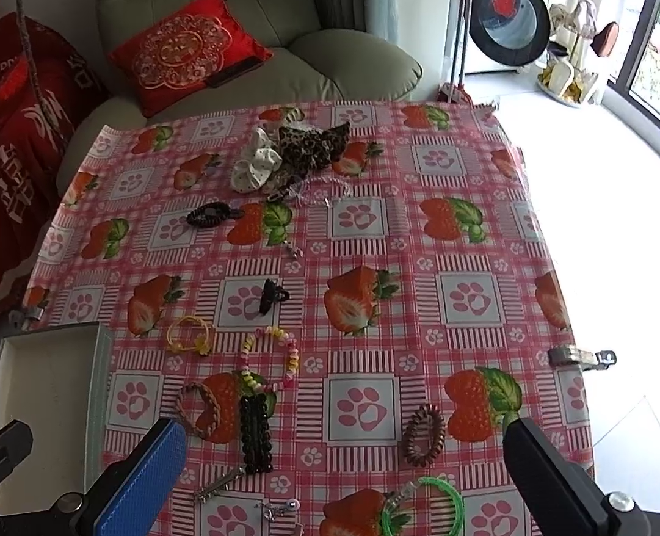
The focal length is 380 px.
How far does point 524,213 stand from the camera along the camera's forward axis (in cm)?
47.2

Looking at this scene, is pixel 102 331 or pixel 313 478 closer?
pixel 313 478

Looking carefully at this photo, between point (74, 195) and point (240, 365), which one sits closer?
point (240, 365)

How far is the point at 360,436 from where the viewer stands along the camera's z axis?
1.071ft

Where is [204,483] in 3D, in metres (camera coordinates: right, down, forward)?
(-0.126, 0.206, 0.309)

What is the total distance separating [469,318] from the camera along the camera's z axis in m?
0.39

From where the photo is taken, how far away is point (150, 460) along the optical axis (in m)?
0.08

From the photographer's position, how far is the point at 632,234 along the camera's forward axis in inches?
46.46

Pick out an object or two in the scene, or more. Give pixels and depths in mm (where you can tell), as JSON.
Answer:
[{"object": "brown beaded bracelet", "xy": [422, 434]}, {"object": "black beaded hair clip", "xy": [256, 431], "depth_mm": 331}, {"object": "shallow white tray", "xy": [3, 381]}, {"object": "pastel bead bracelet", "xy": [271, 358]}, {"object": "green bangle", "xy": [422, 517]}]

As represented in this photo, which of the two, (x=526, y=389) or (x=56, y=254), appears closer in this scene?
(x=526, y=389)

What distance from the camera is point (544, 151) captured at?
145.6 centimetres

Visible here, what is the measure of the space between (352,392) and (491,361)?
0.15 meters

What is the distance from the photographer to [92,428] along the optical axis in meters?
0.32

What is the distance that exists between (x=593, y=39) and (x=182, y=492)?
7.695 ft

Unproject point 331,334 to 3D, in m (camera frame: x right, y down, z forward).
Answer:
(0.001, 0.070, 0.392)

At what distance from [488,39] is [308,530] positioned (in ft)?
6.33

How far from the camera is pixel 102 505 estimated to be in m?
0.06

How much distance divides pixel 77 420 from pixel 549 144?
6.240 feet
